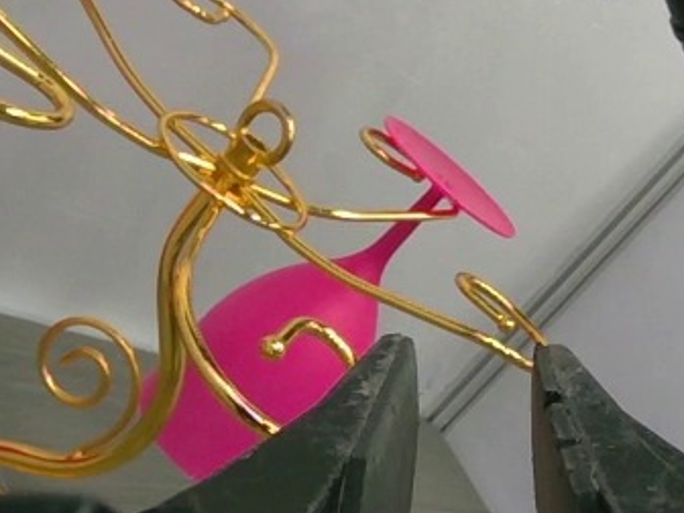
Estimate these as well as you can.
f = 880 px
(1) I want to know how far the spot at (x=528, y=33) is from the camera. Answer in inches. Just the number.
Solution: 29.7
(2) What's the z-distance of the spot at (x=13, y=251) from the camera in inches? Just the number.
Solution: 28.3
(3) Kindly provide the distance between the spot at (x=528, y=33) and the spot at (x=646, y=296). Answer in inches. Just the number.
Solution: 13.8
